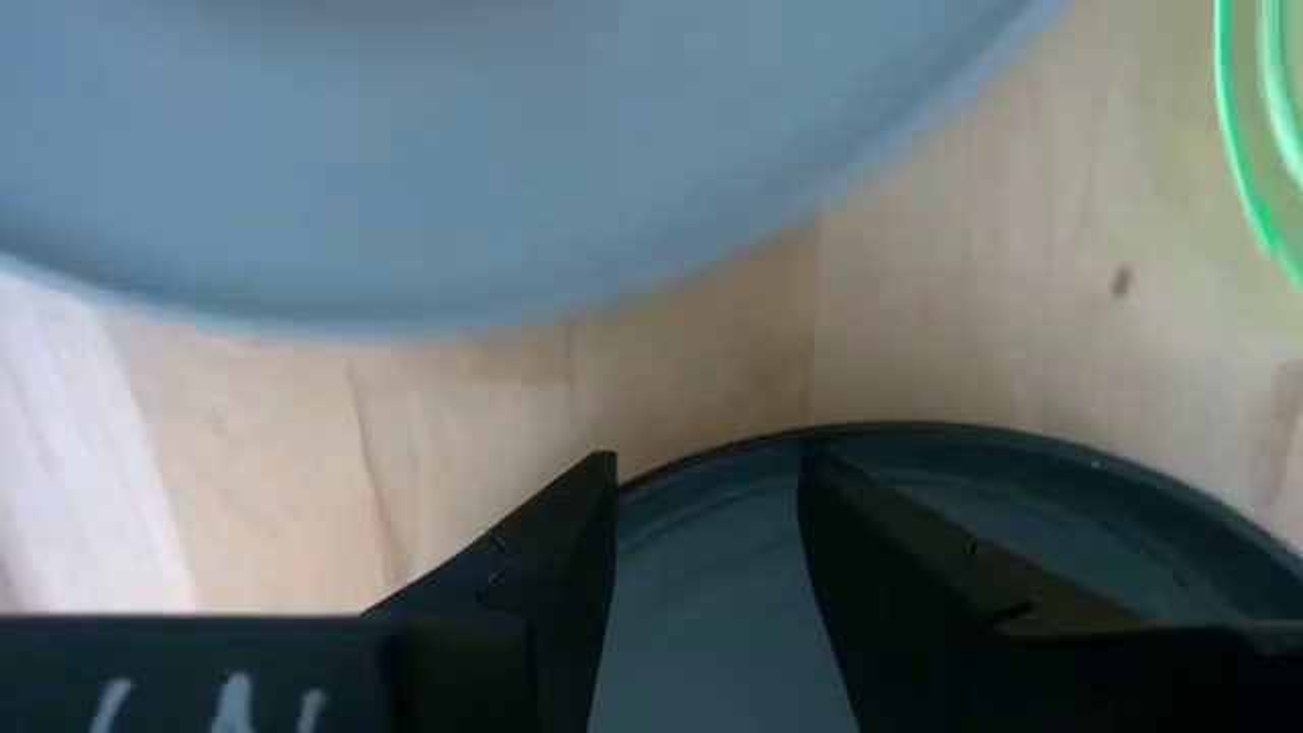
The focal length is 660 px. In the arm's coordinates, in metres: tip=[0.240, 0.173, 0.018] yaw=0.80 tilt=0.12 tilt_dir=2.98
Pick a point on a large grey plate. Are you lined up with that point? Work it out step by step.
Large grey plate: at (381, 165)
Spot straight below the gripper: (717, 456)
Gap right in the image ≈ -0.054 m
Gap up in the image ≈ 0.052 m
Image right, in the arm's axes = (cos(yaw), sin(yaw)) = (cos(0.80), sin(0.80)) = (0.697, 0.717)
Image up, in the arm's axes = (-sin(yaw), cos(yaw)) = (-0.717, 0.697)
Move = gap right * image right + gap up * image up = -0.054 * (0.697, 0.717) + 0.052 * (-0.717, 0.697) = (-0.075, -0.002) m
Goal = tip + move = (0.240, 0.173) + (-0.075, -0.002) = (0.165, 0.171) m
Distance to move = sqrt((-0.075)^2 + (-0.002)^2) = 0.075 m
Lined up (within 0.02 m)? 0.075 >= 0.02, so no
